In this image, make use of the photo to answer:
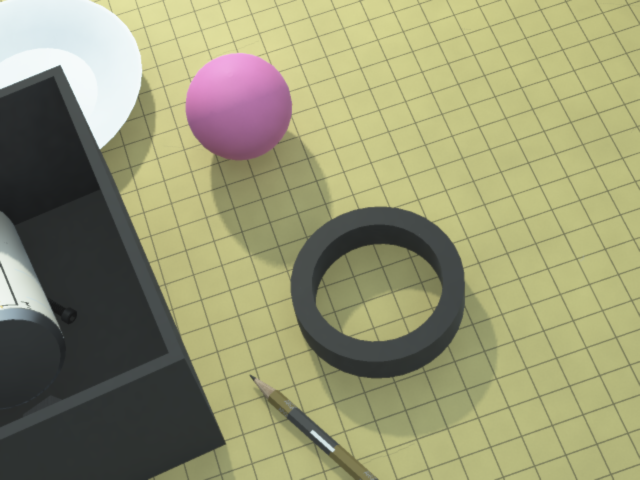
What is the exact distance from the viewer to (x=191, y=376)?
607 millimetres

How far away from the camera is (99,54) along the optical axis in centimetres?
82.9

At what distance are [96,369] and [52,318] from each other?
0.077m

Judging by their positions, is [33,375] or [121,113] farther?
[121,113]

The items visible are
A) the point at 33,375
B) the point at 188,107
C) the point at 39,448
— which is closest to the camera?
the point at 39,448

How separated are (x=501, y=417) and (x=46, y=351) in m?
0.252

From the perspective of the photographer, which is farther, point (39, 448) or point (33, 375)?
point (33, 375)

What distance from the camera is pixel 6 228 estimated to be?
713 millimetres

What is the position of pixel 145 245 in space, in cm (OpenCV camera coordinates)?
(-10.9, 0.3, 76.2)

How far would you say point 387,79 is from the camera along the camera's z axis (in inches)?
31.72

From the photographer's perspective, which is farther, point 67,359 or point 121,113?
point 121,113

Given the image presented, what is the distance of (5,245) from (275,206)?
170 millimetres

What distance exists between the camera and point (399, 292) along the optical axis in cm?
72.8

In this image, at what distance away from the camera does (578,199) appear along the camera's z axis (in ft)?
2.450

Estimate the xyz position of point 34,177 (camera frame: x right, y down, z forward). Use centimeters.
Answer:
(-17.4, -3.8, 74.6)

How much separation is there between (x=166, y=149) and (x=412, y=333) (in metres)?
0.218

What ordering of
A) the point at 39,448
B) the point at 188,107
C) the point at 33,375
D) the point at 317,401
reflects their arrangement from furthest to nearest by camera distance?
the point at 188,107, the point at 317,401, the point at 33,375, the point at 39,448

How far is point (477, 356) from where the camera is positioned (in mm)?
703

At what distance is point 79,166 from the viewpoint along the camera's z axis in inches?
29.73

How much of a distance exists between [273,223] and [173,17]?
0.608ft

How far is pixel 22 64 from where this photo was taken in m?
0.839

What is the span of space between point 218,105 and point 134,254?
0.148 metres

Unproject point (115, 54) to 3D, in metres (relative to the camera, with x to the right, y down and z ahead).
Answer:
(-0.137, -0.125, 0.822)
